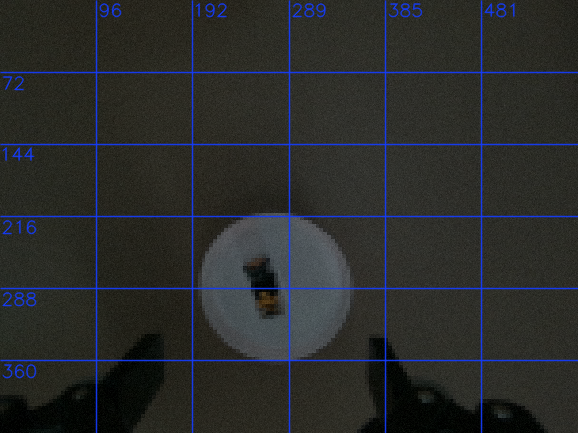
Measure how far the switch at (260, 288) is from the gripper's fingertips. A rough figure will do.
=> 24 cm.
